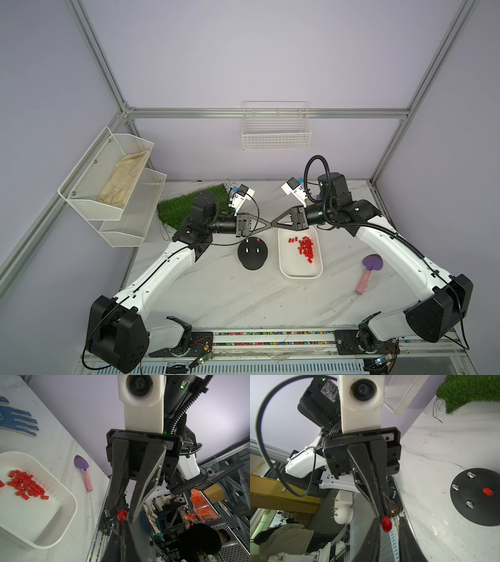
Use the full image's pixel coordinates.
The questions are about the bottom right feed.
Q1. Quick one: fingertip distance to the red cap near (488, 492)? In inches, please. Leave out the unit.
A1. 8.6

